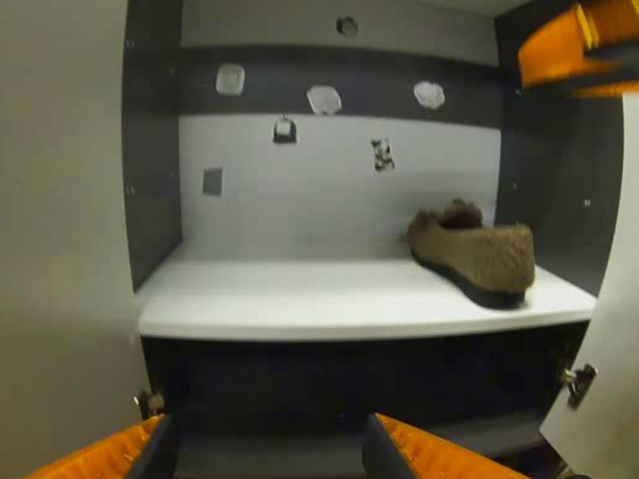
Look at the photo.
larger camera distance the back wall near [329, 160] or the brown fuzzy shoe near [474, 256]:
The back wall.
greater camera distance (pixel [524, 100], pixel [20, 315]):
Pixel [524, 100].
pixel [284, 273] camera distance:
44.7 cm.
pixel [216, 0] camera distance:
46.3 cm.
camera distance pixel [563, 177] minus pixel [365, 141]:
-12.9 cm.
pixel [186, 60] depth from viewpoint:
48.4 cm.
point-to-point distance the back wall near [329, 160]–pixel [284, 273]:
20.9 cm.
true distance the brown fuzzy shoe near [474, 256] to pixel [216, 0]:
51.7 cm.
